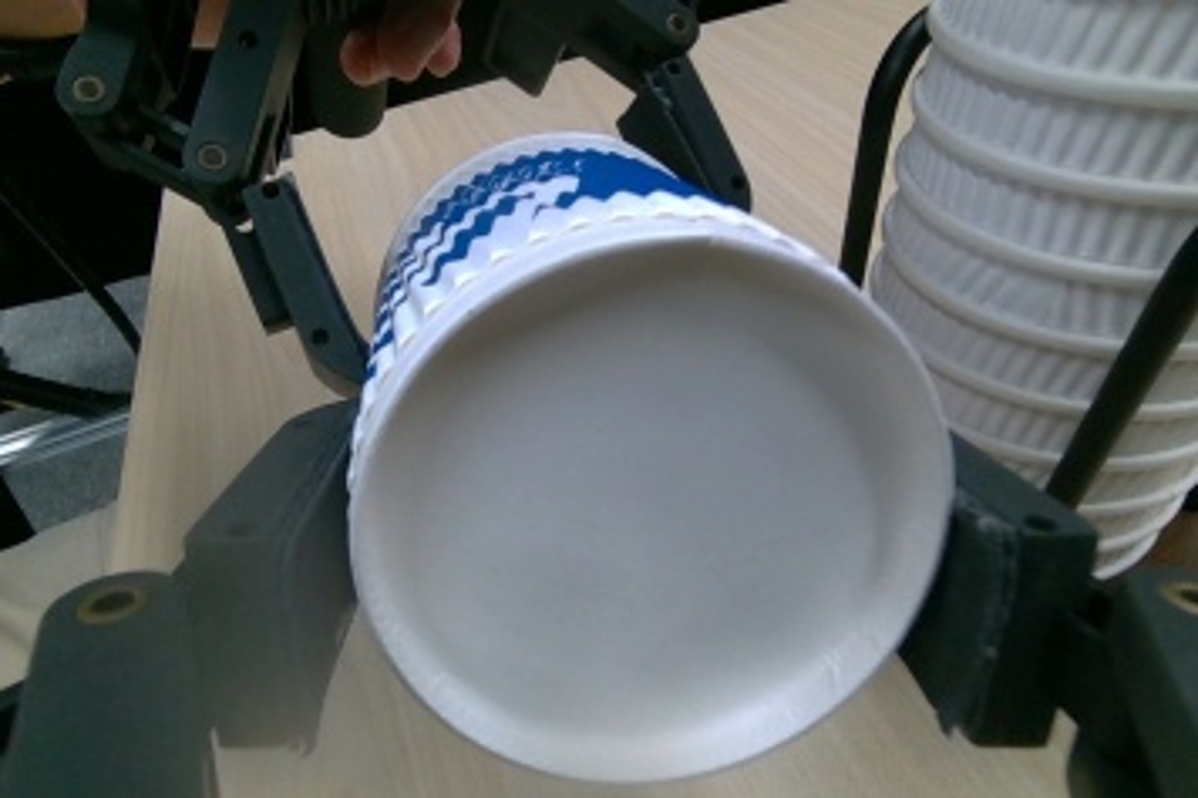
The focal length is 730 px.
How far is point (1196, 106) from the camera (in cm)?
10.3
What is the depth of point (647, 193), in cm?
7.1
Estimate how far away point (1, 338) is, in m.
1.56
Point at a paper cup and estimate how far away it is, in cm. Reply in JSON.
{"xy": [651, 446], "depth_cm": 7.2}
